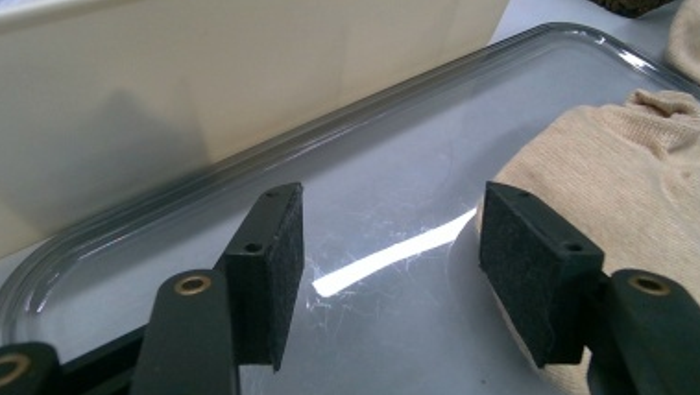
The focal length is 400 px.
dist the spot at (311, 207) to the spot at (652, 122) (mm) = 133
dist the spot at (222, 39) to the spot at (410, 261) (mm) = 90
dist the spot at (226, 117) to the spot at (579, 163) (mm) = 120
